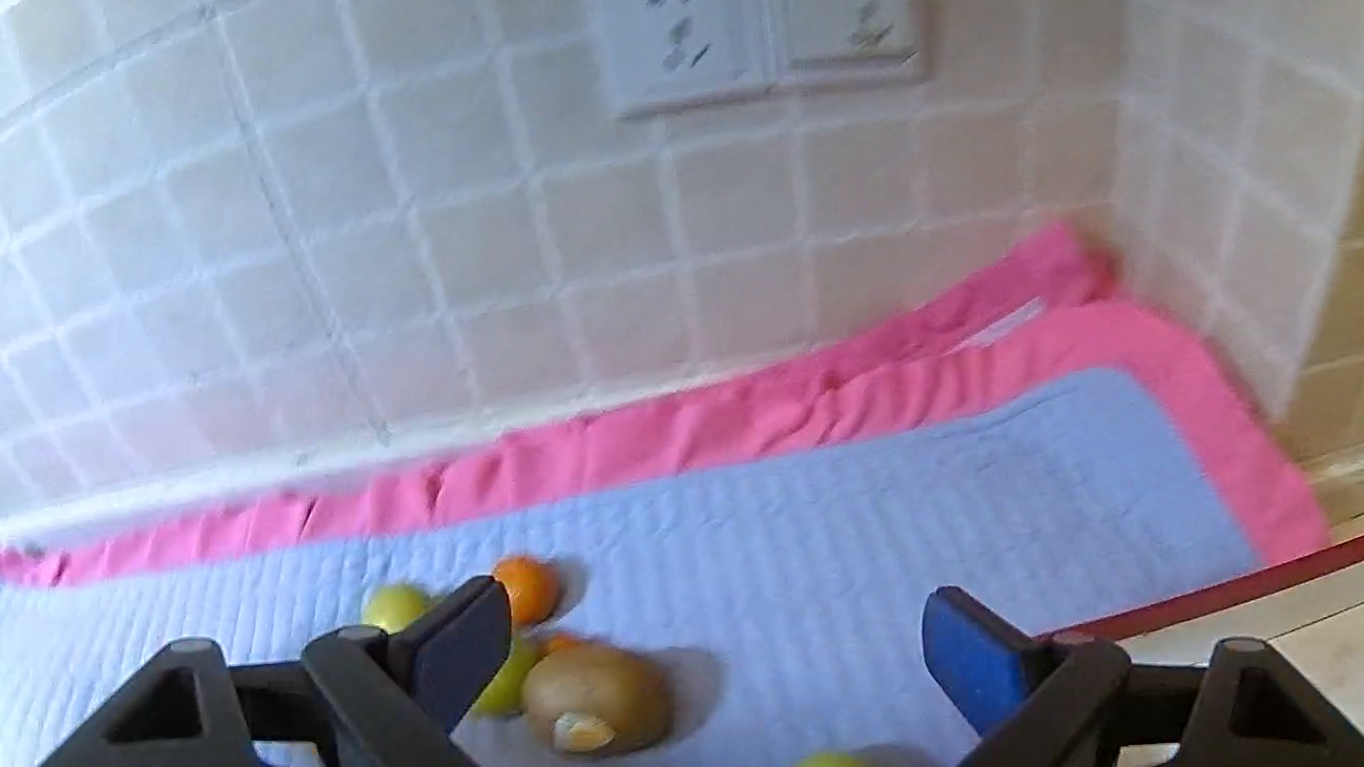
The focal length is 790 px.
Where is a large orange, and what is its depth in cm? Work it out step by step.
Pixel: (532, 583)
Edges: (516, 555), (542, 620)
Size in the image = sqrt((542 - 516)**2 + (620 - 555)**2) = 70 px
Physical size ~ 3.8 cm
Depth = focal length * physical size / size in the image = 790 * 3.8 / 70 = 42.9 cm
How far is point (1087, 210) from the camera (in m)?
0.47
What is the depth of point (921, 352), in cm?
49.6
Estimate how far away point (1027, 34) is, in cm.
39.6
